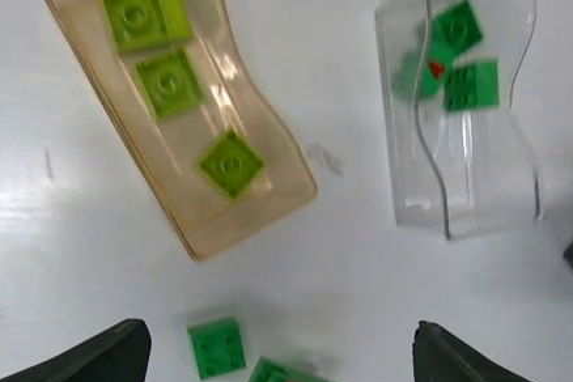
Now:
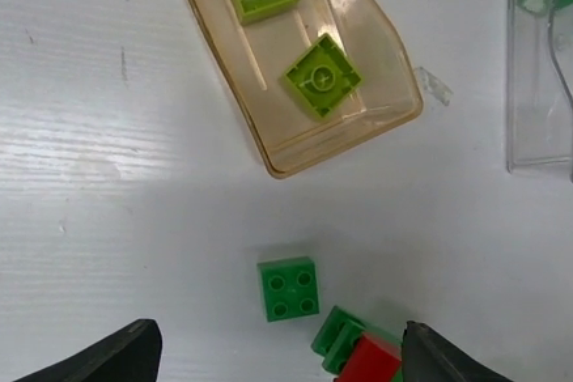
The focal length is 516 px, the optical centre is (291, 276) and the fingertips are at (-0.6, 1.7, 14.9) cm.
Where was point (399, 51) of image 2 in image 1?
[292, 143]
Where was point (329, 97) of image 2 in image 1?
[237, 181]
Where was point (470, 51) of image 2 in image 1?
[355, 132]
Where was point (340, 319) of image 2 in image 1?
[266, 370]
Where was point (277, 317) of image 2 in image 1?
[209, 375]
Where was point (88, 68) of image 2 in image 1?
[14, 169]
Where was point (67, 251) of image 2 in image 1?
[3, 336]
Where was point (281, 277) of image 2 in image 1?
[209, 340]
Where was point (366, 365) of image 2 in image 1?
out of view
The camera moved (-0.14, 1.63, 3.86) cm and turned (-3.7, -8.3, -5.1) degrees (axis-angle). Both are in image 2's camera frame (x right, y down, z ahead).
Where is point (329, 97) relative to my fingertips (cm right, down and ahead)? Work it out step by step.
In image 1: (237, 181)
Lens distortion: small
With the camera's turn undone = (237, 181) rotated by (3.7, 8.3, 5.1) degrees = (322, 145)
Parallax in y = 145 − 97 = 48 px
Pixels from centre = 145 − 276 = -131 px
Depth = (focal length × move down − pixels from centre × move ahead) / parallax = (516 × 1.63 − (-131) × 3.86) / 48 = (841.08 − (-505.66)) / 48 = 1346.74 / 48 = 28.1 cm
Right of the camera = (x − centre x) × depth / focal length = (329 − 291) × 28.1 / 516 = 2.1 cm
Down from the camera = (y − centre y) × depth / focal length = (97 − 276) × 28.1 / 516 = -9.7 cm
Offset = (right, down, depth) − fingertips = (2.1, -9.7, 28.1) − (-0.6, 1.7, 14.9) = (2.7, -11.4, 13.2) cm
Between the fingers? no
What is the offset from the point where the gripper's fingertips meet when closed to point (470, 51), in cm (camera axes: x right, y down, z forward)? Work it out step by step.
In image 1: (355, 132)
Lens distortion: small
With the camera's turn undone = (355, 132) rotated by (3.7, 8.3, 5.1) degrees = (450, 100)
Parallax in y = 100 − 51 = 49 px
Pixels from centre = 100 − 276 = -176 px
Depth = (focal length × move down − pixels from centre × move ahead) / parallax = (516 × 1.63 − (-176) × 3.86) / 49 = (841.08 − (-679.36)) / 49 = 1520.44 / 49 = 31.0 cm
Right of the camera ≈ 10.8 cm
Down from the camera ≈ -13.7 cm
Offset = (right, down, depth) − fingertips = (10.8, -13.7, 31.0) − (-0.6, 1.7, 14.9) = (11.4, -15.4, 16.1) cm
Between the fingers? no
